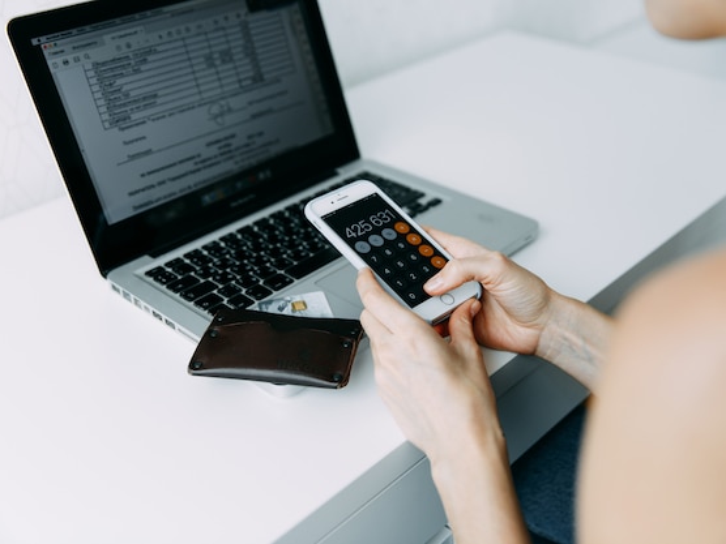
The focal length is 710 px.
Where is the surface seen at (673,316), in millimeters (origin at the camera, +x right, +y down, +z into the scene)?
(118, 17, 269)

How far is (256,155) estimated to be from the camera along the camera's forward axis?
74 cm

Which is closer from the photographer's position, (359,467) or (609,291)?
(359,467)

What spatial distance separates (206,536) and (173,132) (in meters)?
0.40

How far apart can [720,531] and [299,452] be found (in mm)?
273

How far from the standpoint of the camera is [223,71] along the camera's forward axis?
0.72m

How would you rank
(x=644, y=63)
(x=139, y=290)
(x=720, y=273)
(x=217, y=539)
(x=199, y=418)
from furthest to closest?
(x=644, y=63), (x=139, y=290), (x=199, y=418), (x=217, y=539), (x=720, y=273)

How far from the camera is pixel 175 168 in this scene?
27.1 inches

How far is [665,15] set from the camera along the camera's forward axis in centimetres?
43

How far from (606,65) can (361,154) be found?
0.46 m

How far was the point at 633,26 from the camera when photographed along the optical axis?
1.46 metres

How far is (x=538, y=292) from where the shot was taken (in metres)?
0.56

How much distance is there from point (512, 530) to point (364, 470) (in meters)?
0.10

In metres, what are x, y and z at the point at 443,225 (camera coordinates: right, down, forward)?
(0.08, -0.05, 0.70)

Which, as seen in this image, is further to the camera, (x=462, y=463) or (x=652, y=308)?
(x=462, y=463)

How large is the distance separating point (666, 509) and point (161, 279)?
0.46m

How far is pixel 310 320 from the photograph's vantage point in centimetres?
54

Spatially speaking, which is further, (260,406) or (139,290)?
(139,290)

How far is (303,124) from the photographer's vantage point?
2.55ft

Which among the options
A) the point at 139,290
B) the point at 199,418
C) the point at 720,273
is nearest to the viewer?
the point at 720,273

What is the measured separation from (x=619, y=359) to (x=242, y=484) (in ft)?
0.89

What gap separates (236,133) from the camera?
0.73 metres

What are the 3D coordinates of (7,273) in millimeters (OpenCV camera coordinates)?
(-343, 1, 691)
